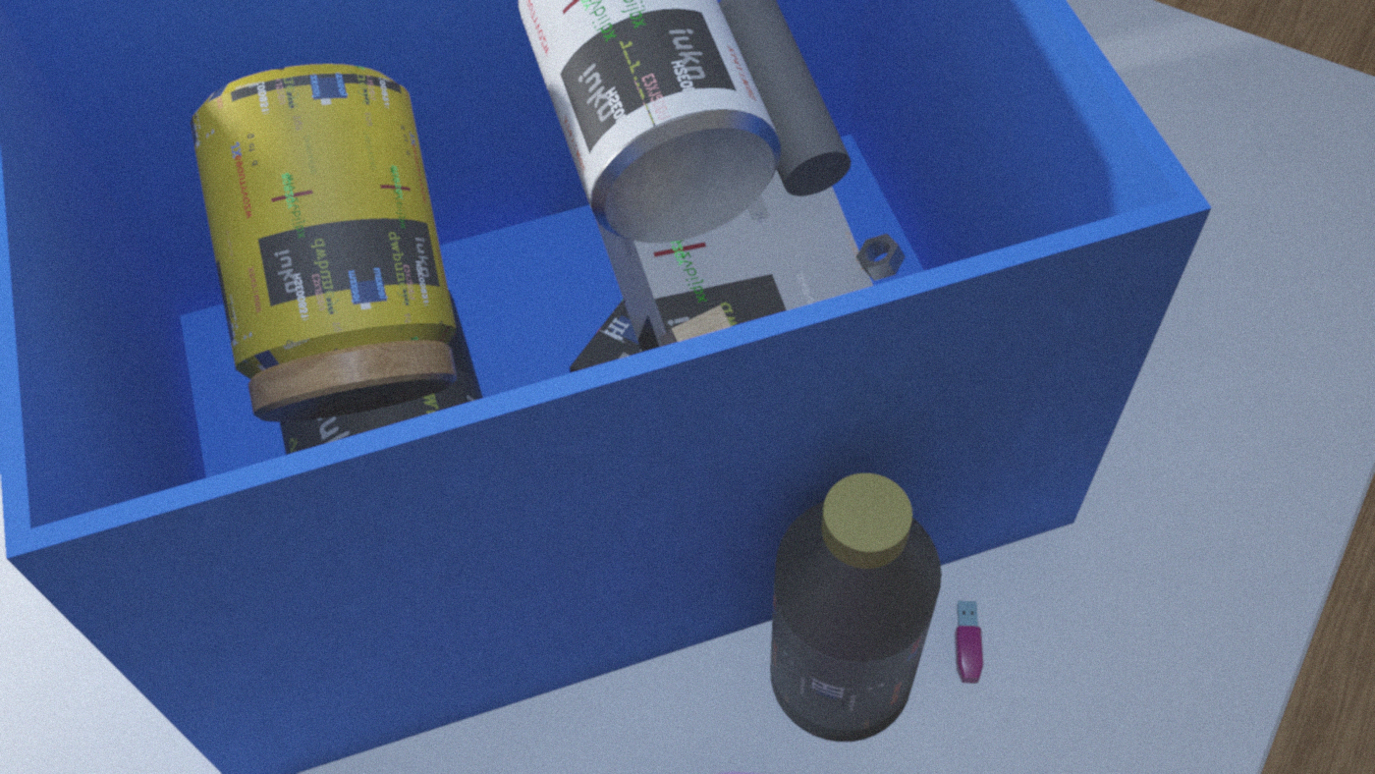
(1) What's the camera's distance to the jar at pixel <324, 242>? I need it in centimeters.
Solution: 49.7cm
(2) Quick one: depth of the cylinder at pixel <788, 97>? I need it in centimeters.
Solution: 57.0cm
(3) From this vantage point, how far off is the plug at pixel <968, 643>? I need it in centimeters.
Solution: 59.3cm
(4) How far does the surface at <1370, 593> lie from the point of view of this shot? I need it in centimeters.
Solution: 157.6cm
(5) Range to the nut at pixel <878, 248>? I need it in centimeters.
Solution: 57.4cm
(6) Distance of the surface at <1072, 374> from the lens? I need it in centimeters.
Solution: 51.3cm
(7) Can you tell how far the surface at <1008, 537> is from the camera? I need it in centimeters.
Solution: 62.2cm
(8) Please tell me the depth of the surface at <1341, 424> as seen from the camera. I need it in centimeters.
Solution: 65.7cm
